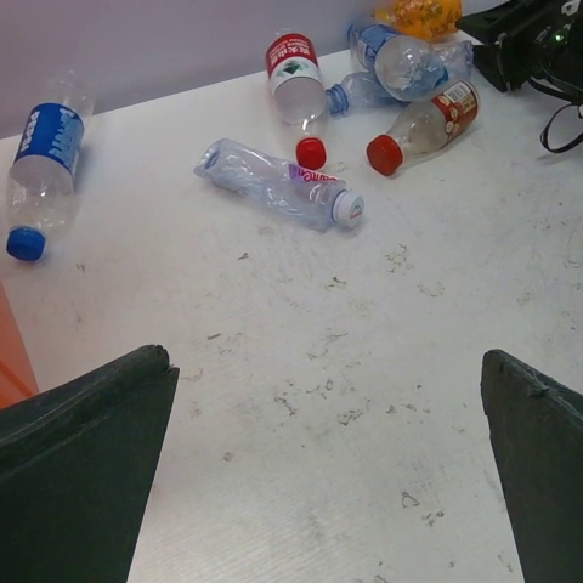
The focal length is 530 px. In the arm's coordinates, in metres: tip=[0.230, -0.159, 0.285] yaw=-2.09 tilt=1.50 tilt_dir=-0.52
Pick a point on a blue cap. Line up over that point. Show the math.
Blue cap: pixel (24, 245)
Spot straight below the gripper: (314, 543)
Error right in the picture: about -0.276 m
Error up in the picture: about 0.239 m
Picture right, in the arm's axes = (cos(yaw), sin(yaw)) = (cos(-2.09), sin(-2.09)) = (-0.496, -0.868)
Picture up, in the arm's axes = (-sin(yaw), cos(yaw)) = (0.868, -0.496)
Move = error right * picture right + error up * picture up = -0.276 * (-0.496, -0.868) + 0.239 * (0.868, -0.496) = (0.344, 0.121) m
Target = tip + move = (0.230, -0.159) + (0.344, 0.121) = (0.574, -0.038) m
Length of the move = sqrt(0.344^2 + 0.121^2) = 0.365 m
Already lined up (within 0.02 m)? 0.365 >= 0.02, so no
